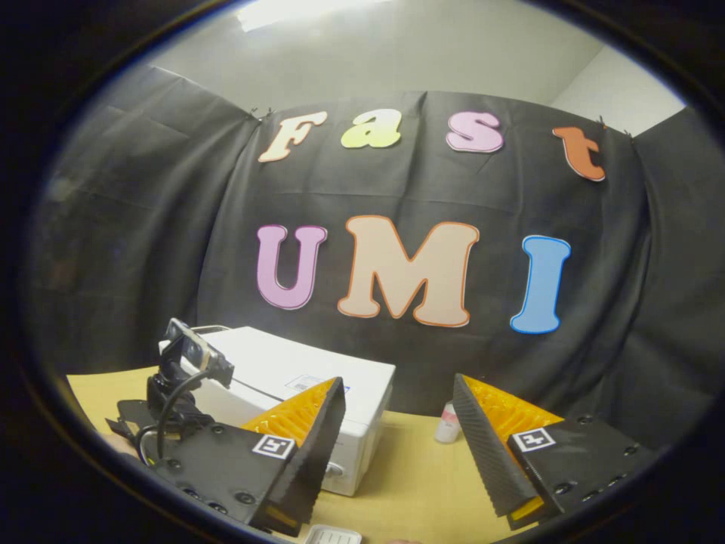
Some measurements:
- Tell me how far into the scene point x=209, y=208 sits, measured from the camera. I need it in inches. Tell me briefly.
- Close to 34.6 in.
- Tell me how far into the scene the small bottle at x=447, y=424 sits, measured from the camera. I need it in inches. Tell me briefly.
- Close to 17.8 in.
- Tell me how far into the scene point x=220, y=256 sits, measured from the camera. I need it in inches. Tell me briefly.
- Close to 34.3 in.
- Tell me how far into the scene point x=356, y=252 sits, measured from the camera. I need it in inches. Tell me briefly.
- Close to 27.2 in.
